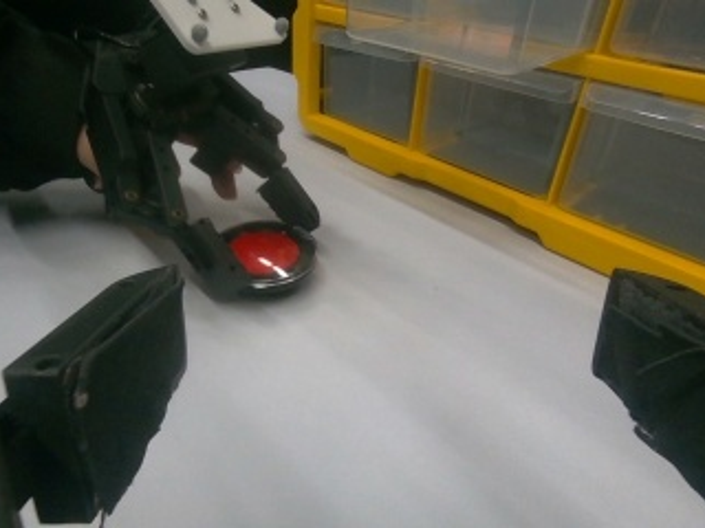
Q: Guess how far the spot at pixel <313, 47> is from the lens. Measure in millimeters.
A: Looks like 423 millimeters.
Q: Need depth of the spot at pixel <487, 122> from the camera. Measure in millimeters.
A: Maybe 336 millimeters.
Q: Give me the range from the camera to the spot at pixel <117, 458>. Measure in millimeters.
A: Roughly 69 millimeters.
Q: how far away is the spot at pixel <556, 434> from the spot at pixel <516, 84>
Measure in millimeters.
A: The distance is about 212 millimeters.
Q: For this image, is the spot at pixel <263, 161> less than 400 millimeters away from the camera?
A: Yes
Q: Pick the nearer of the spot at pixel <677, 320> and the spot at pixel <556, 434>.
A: The spot at pixel <677, 320> is nearer.
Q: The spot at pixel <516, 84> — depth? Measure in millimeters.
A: Estimated at 304 millimeters.
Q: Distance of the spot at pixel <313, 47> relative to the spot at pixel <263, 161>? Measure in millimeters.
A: The distance is about 200 millimeters.
